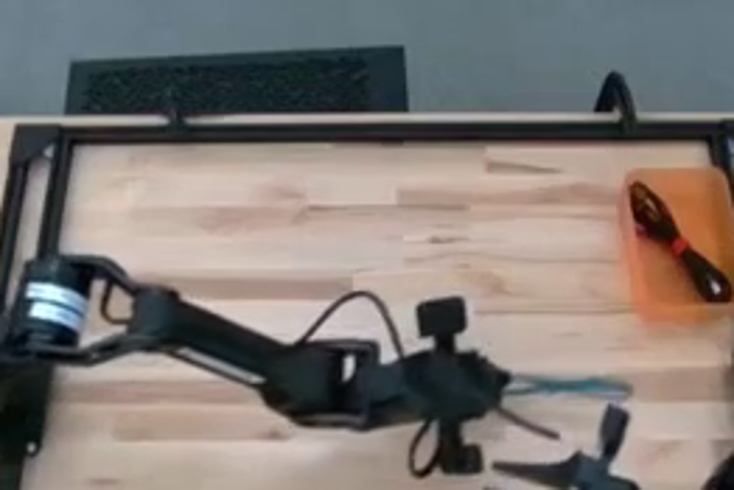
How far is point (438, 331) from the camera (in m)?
0.931
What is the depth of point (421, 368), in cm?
80.6
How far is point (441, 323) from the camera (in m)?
0.927
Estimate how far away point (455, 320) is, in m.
0.922
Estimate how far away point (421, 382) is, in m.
0.801
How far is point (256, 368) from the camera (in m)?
0.783
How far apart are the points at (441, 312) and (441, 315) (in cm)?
0.3
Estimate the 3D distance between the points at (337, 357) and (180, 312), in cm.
17.4
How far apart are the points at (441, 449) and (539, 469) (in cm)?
20.7
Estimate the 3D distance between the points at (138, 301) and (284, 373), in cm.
15.3
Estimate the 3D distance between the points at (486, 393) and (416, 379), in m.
0.097
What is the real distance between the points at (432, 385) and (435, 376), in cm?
0.9
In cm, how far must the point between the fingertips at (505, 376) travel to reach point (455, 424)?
9.3
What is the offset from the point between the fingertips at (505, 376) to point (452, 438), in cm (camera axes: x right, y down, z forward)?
-6.4, 5.6, -6.2
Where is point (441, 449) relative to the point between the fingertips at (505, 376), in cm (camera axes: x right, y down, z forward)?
-7.6, 6.9, -5.9
